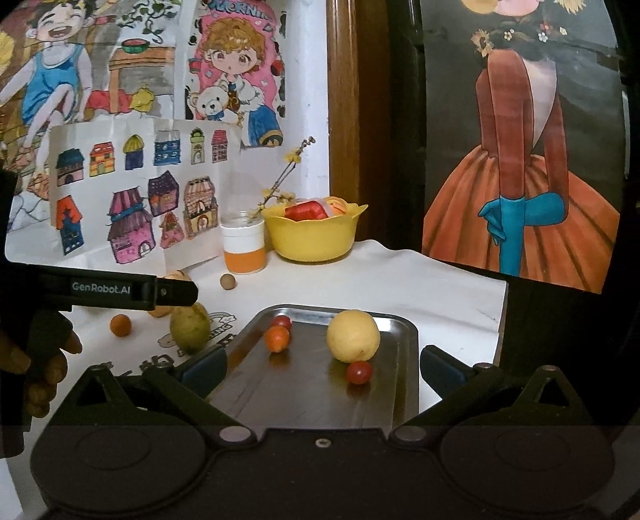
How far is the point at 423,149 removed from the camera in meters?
0.746

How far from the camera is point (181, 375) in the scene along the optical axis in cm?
8.9

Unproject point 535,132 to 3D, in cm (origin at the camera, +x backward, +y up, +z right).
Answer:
(-56.0, 37.0, 54.9)

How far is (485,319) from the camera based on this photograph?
383 millimetres

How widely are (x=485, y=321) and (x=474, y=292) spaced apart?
0.094 metres

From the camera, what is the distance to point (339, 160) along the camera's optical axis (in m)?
0.664

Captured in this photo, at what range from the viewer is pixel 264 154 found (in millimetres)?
594

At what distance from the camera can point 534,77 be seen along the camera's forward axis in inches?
19.57

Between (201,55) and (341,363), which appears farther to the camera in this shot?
(201,55)

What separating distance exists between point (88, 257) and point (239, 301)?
251 millimetres

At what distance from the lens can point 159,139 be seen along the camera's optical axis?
0.385 m

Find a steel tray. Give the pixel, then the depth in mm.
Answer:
(408, 334), 340 mm

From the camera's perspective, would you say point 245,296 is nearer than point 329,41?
Yes

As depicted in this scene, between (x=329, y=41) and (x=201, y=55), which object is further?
(x=329, y=41)

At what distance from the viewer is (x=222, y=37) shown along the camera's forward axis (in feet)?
1.351

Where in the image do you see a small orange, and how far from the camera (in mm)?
[120,325], 338 mm

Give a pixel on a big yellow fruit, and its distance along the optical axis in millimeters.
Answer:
[352,336], 291 millimeters

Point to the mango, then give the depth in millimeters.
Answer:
(190, 326), 312 millimeters

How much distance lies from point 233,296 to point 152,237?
16.4 centimetres

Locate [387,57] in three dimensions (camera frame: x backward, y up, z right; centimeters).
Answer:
(-66.1, 61.3, 18.0)

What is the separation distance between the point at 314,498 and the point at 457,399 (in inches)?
1.88
